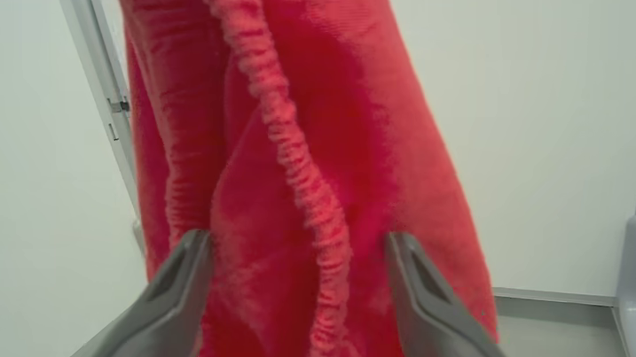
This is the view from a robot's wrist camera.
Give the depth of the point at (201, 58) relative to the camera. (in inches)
roughly 4.0in

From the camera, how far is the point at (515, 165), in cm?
roughly 73.8cm

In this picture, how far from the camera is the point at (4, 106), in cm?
roughly 68.4cm

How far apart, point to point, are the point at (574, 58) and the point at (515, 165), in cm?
roughly 17.5cm

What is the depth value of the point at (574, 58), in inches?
roughly 25.9in

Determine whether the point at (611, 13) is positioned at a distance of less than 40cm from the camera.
no

